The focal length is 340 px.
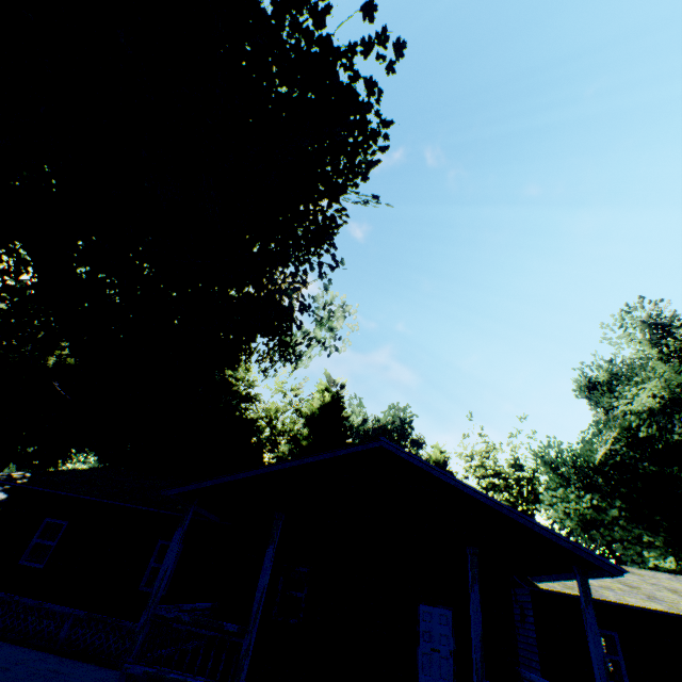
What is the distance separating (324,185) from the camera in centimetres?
1697

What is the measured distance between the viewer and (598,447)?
29.5 meters

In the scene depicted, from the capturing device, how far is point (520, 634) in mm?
14664

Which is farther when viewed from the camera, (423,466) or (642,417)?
(642,417)

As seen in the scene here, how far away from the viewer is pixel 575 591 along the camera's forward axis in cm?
1334

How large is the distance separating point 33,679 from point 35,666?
3.96ft

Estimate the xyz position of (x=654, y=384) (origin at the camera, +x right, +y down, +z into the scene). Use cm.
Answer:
(2258, 310, 2453)

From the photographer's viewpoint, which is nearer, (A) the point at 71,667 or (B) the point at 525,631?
(A) the point at 71,667

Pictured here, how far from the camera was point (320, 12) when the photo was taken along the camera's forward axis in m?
13.5

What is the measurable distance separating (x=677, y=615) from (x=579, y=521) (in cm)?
2215

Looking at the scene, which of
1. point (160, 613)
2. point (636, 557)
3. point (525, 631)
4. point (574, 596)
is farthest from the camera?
point (636, 557)

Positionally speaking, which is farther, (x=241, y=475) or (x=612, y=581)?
(x=612, y=581)

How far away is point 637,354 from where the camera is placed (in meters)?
29.0

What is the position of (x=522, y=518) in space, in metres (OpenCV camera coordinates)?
(4.46, 4.35, 8.37)

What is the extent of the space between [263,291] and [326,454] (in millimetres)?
22092

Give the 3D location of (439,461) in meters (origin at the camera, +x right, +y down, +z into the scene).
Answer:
(15.96, 19.59, 55.22)

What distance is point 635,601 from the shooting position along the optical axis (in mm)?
13242

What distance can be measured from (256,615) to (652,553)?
32.5m

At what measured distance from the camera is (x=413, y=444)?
7238cm

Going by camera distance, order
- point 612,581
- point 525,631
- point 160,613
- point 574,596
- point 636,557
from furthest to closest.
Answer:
point 636,557 > point 612,581 > point 525,631 > point 574,596 > point 160,613

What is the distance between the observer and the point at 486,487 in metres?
49.6

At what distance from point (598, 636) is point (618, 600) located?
27.4ft

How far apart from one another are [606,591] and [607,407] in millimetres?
23004
